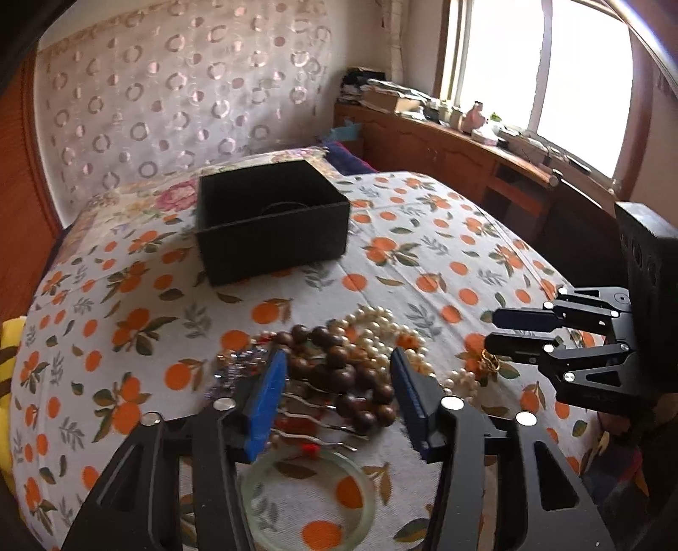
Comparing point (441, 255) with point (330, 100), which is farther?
point (330, 100)

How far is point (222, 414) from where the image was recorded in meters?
0.071

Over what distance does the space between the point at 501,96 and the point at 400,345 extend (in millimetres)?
1940

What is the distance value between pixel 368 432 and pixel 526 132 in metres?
1.831

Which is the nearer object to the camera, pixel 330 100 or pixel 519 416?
pixel 519 416

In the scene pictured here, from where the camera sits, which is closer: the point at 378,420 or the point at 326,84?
the point at 378,420

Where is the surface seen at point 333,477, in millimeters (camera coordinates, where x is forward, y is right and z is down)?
(115, -3, 103)

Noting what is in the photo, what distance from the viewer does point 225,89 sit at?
1.348 metres

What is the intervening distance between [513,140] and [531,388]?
1.634 metres

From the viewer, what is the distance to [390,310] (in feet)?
0.663

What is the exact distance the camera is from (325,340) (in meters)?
0.155

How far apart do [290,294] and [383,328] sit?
0.078m

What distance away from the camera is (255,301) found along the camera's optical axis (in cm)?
19.9

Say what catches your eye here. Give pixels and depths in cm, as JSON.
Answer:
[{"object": "wooden beads", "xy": [339, 373], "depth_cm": 13.5}]

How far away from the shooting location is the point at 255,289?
208mm

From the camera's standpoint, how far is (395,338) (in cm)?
18.3

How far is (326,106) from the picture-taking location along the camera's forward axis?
1817mm

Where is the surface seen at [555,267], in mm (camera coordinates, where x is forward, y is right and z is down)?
(571, 641, -64)
